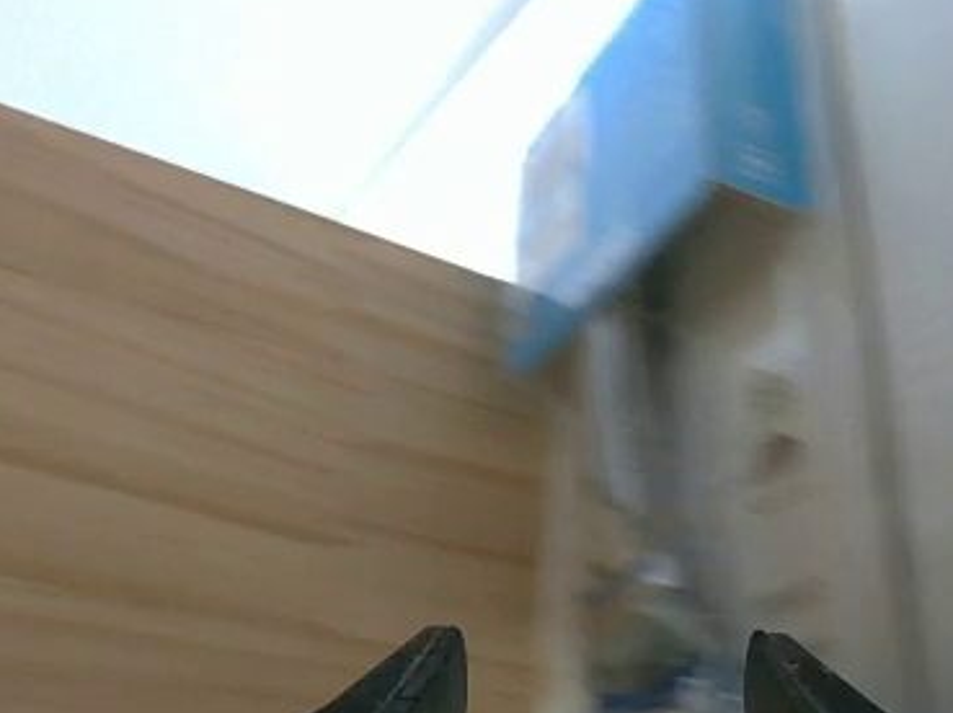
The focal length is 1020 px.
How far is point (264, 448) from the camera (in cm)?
20.7
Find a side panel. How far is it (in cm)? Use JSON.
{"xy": [96, 412], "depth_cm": 19.0}
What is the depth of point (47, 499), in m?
0.183
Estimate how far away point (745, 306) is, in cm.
18.8
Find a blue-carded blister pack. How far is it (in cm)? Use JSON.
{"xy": [677, 179], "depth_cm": 17.7}
